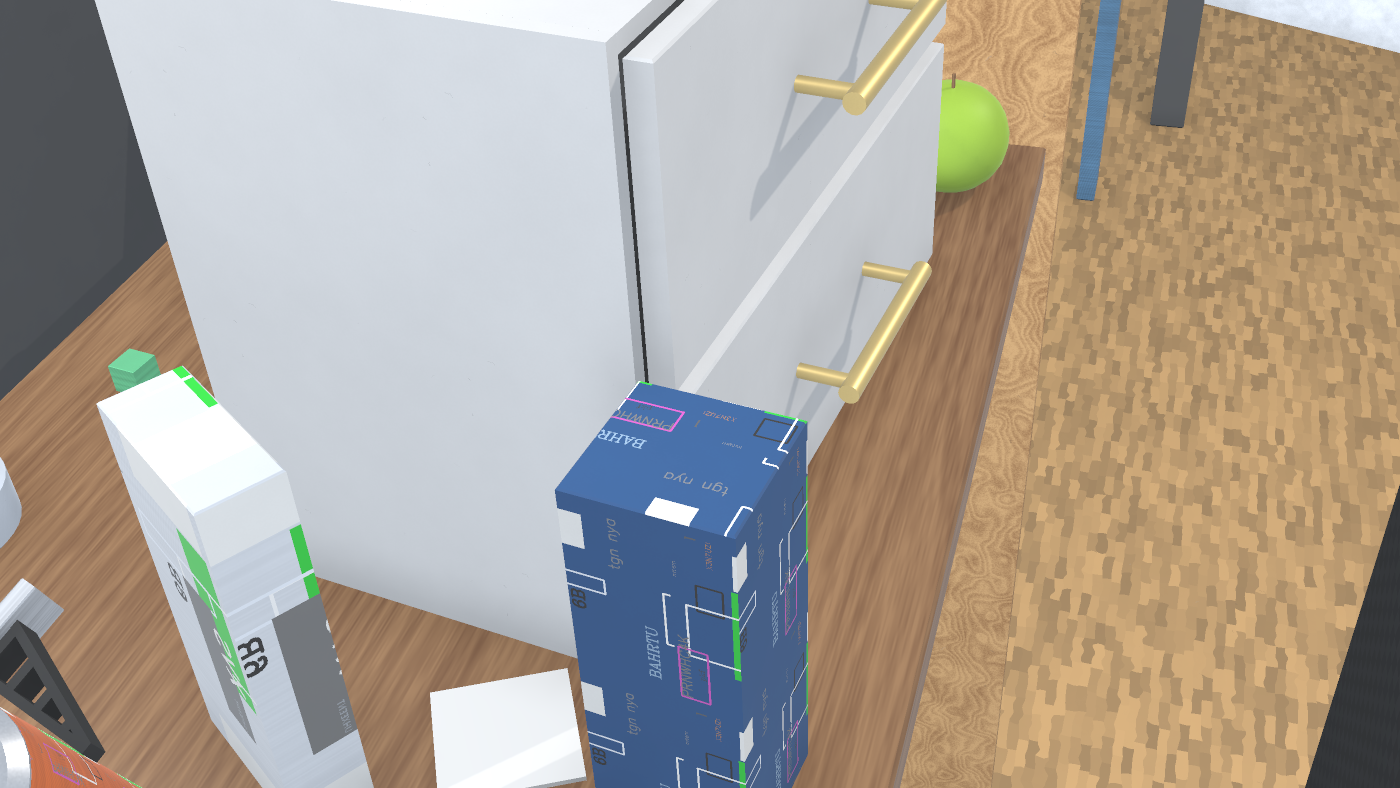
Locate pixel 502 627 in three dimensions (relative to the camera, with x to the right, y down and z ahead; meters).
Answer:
(-0.096, 0.114, 0.743)

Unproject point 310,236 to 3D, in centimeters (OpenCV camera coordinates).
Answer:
(-16.2, -6.6, 63.6)

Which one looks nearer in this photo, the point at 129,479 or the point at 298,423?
the point at 129,479

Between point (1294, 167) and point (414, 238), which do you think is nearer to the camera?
point (414, 238)

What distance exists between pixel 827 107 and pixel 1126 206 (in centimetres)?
211.9

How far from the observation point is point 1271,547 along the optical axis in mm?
2018

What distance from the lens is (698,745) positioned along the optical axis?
0.593m

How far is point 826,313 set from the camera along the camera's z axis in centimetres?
79.1

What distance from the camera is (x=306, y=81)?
586 mm

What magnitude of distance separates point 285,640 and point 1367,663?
3.111ft

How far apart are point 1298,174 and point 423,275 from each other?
248.4 centimetres

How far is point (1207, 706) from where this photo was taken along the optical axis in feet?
5.945

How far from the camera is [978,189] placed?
41.78 inches

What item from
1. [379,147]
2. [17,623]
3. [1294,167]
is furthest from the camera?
[1294,167]

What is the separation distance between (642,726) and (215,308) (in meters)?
0.274

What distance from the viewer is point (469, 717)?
0.703m

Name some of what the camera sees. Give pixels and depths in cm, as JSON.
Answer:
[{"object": "tile", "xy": [507, 734], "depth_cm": 69.4}]

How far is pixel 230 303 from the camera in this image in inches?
26.93
